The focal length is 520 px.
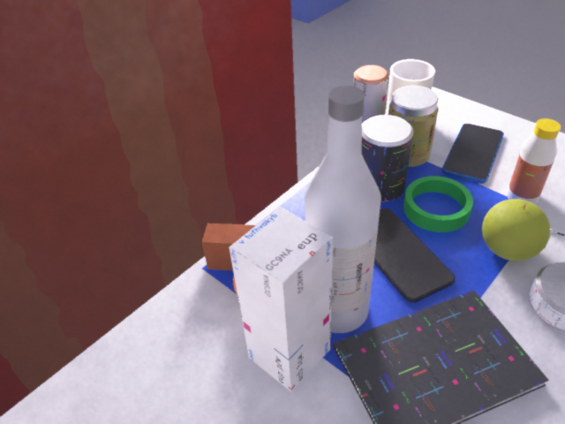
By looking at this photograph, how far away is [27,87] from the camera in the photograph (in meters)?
0.787

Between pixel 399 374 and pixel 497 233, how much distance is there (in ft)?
0.733

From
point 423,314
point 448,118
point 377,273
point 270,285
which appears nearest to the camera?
point 270,285

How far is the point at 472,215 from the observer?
2.452 ft

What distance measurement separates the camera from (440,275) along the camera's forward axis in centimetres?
66.3

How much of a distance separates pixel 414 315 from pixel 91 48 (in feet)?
2.115

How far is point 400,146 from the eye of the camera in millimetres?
705

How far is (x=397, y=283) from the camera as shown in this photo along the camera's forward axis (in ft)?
2.155

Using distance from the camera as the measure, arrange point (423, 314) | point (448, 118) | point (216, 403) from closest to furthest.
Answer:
point (216, 403)
point (423, 314)
point (448, 118)

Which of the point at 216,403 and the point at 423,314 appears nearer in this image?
the point at 216,403

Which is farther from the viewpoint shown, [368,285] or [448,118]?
[448,118]

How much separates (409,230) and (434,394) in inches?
9.53

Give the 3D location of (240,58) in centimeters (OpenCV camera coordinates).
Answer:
(-8.9, -32.7, 110.5)

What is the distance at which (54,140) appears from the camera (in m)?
0.859

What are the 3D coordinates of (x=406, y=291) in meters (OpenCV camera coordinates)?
(0.155, 0.100, 0.646)

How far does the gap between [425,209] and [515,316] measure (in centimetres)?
20.1

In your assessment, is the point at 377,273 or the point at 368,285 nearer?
the point at 368,285

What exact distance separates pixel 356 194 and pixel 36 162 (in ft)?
1.986

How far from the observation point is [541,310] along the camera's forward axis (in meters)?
0.610

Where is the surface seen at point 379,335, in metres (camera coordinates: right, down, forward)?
(0.112, 0.142, 0.599)

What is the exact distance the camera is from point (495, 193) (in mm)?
780

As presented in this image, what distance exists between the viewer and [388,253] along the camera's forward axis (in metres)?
0.694

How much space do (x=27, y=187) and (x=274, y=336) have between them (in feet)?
1.856
